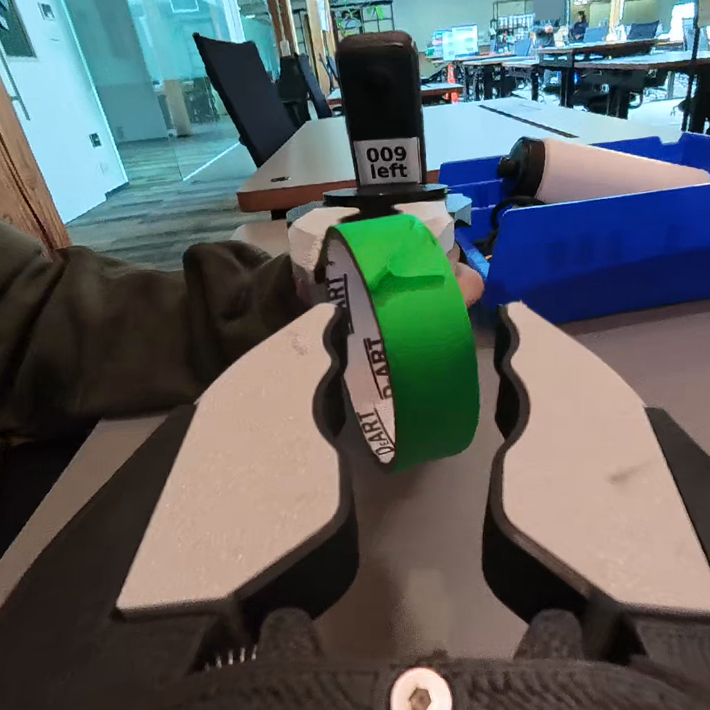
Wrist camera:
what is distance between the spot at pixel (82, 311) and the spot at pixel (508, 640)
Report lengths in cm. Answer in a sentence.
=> distance from the spot at pixel (82, 311) to the spot at pixel (508, 640) is roughly 31.7 centimeters
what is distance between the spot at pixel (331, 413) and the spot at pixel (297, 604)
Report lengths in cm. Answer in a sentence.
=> distance from the spot at pixel (331, 413) to the spot at pixel (297, 604) is roughly 3.7 centimeters
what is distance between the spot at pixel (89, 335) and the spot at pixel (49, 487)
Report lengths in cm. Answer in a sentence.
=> distance from the spot at pixel (89, 335) to the spot at pixel (49, 487) is roughly 10.0 centimeters
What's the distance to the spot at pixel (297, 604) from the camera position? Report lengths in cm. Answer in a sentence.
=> The depth of the spot at pixel (297, 604) is 7.3 centimeters.
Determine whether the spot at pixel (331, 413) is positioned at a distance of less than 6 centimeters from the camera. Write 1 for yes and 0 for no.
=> 0
